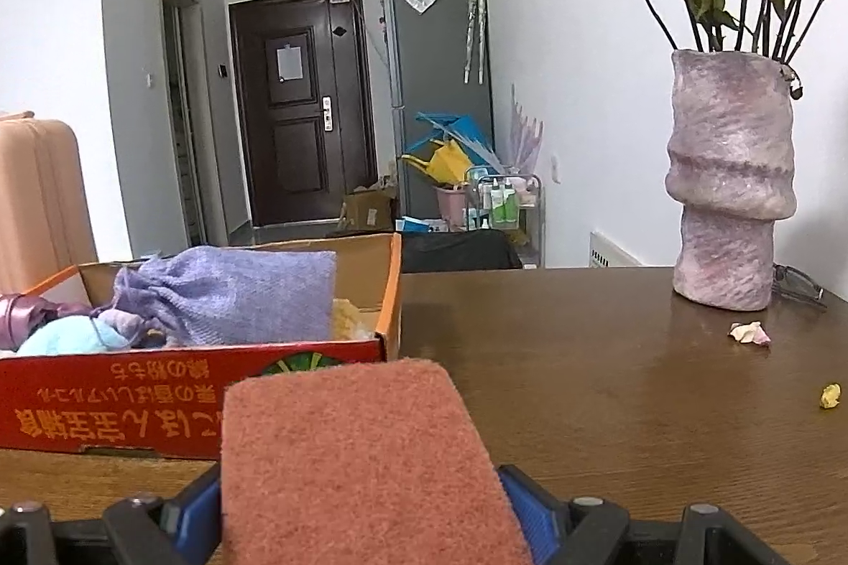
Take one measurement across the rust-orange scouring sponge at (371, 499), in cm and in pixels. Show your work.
Real size ≈ 6.3 cm
Edges: (222, 505), (503, 495)
Apparent size = √((503 − 222)² + (505 − 495)²) = 281 px
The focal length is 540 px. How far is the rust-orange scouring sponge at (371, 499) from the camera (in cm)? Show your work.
Distance from the camera = focal length × real size ÷ apparent size = 540 × 6.3 ÷ 281 = 12.1 cm
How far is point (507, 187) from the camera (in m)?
1.78
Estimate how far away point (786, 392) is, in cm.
28.6
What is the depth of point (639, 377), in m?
0.33
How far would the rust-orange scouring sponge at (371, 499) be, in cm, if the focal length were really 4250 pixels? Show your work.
Distance from the camera = focal length × real size ÷ apparent size = 4250 × 6.3 ÷ 281 = 95.3 cm
